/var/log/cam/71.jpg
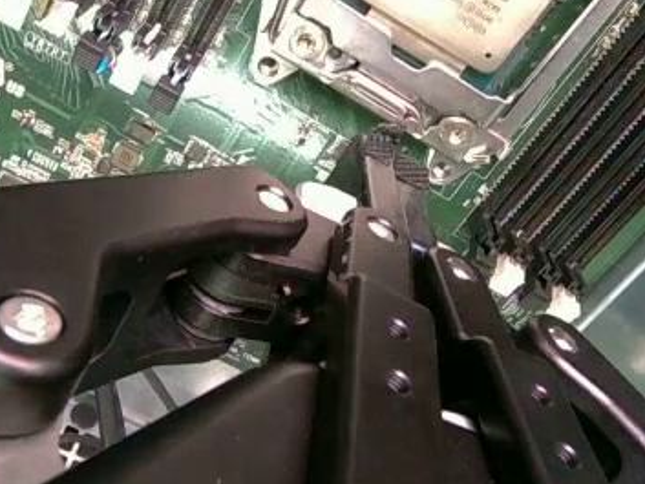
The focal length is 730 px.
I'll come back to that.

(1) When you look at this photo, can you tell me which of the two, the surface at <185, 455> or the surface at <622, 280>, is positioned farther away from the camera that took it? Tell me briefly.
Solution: The surface at <622, 280>, by depth.
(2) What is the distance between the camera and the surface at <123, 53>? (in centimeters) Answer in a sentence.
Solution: It's 17.4 centimeters away.
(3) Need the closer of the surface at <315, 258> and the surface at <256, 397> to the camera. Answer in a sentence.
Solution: That's the surface at <256, 397>.
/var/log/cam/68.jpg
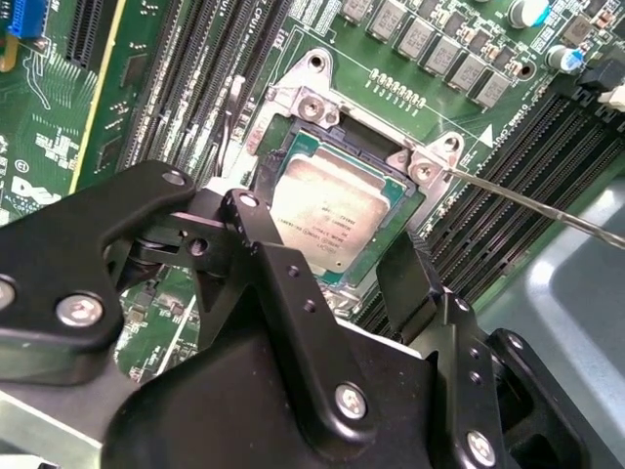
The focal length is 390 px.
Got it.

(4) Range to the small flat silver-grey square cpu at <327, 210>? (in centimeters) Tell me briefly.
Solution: Somewhere near 14.6 centimeters.
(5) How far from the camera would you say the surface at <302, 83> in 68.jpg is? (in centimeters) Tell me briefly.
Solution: 12.9 centimeters, roughly.
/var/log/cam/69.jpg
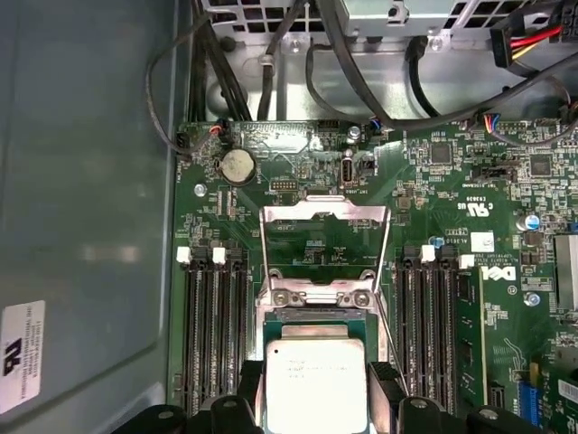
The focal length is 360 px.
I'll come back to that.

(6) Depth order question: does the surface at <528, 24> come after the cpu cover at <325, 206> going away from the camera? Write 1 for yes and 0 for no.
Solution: 1
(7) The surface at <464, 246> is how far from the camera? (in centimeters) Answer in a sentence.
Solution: The camera is 20.9 centimeters from the surface at <464, 246>.
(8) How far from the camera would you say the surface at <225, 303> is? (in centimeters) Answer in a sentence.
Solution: The depth is 21.0 centimeters.
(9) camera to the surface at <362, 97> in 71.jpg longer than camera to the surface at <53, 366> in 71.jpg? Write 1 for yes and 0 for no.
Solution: 1
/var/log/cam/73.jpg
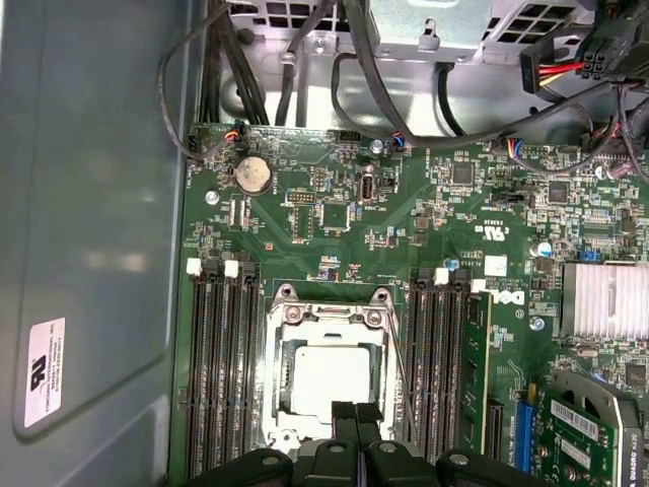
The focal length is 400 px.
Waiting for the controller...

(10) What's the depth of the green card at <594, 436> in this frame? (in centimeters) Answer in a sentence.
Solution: It's roughly 17.5 centimeters from the lens.
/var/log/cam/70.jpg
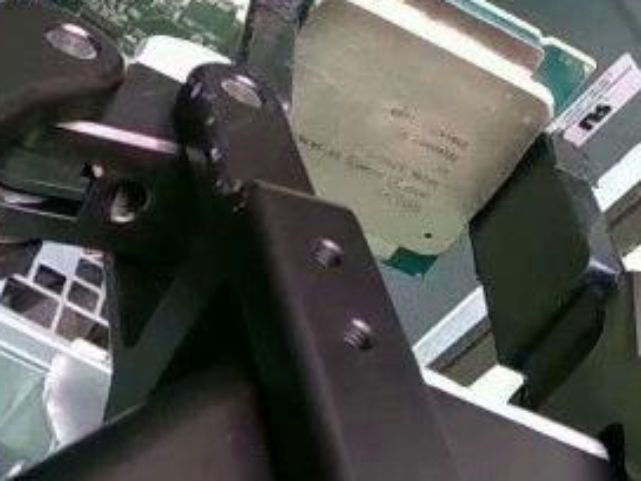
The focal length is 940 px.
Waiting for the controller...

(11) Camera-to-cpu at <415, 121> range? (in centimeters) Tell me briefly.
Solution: Around 14.8 centimeters.
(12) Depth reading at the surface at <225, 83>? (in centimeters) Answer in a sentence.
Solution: It's roughly 11.4 centimeters from the lens.
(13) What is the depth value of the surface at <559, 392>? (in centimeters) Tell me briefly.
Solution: Looks like 12.2 centimeters.
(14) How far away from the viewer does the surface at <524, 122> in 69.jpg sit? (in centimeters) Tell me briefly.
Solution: Approximately 21.4 centimeters.
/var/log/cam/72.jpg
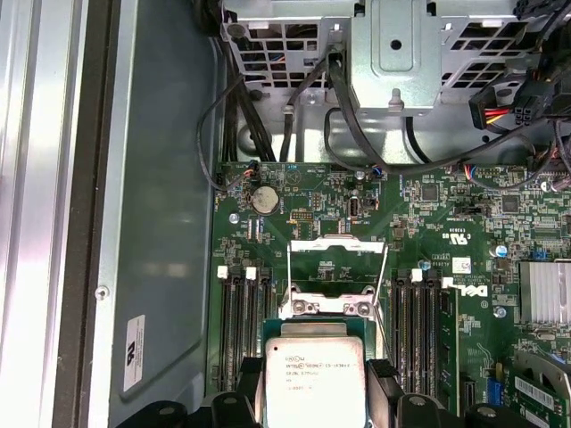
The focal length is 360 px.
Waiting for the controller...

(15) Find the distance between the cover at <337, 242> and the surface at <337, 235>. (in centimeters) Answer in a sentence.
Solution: I'd say 0.5 centimeters.
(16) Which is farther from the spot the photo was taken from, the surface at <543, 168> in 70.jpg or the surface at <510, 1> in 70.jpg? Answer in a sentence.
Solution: The surface at <510, 1> in 70.jpg is further.
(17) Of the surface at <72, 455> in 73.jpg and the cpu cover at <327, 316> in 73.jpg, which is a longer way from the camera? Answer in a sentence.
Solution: The cpu cover at <327, 316> in 73.jpg sits farther back.
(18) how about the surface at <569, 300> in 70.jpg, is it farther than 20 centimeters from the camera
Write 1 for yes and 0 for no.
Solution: 0
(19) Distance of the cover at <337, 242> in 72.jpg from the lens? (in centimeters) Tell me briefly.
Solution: Estimated at 25.8 centimeters.
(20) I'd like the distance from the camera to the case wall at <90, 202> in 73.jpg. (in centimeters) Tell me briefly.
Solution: Looks like 14.5 centimeters.
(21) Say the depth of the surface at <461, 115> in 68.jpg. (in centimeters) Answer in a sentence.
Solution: It's roughly 13.5 centimeters from the lens.
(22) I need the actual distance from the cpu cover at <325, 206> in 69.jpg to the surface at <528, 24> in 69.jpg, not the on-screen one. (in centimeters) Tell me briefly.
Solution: Somewhere around 18.7 centimeters.
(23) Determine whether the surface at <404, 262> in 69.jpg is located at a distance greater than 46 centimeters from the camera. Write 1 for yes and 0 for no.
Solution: 0
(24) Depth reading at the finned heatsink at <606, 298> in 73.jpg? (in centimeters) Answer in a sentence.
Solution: The finned heatsink at <606, 298> in 73.jpg sits about 22.7 centimeters away.
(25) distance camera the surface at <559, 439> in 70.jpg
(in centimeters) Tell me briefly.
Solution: 9.6 centimeters.
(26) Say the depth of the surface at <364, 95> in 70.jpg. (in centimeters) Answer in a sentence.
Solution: It's 14.5 centimeters away.
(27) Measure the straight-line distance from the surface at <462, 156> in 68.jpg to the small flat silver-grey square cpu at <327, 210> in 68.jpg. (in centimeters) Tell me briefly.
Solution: 5.4 centimeters
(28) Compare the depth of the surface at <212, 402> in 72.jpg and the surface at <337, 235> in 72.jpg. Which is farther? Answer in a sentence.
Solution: The surface at <337, 235> in 72.jpg, it's more distant.
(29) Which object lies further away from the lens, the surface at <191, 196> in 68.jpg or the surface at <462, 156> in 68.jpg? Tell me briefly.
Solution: The surface at <462, 156> in 68.jpg, by depth.
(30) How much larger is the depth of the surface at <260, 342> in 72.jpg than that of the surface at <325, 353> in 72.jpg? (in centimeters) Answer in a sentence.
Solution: It's 10.6 centimeters farther away.
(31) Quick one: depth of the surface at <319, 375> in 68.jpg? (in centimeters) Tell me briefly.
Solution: Maybe 6.4 centimeters.
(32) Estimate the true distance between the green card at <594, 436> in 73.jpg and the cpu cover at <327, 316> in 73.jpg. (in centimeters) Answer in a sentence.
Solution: My estimate is 13.6 centimeters.
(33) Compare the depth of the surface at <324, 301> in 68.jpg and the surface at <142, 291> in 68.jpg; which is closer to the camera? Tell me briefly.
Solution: Going with the surface at <324, 301> in 68.jpg.
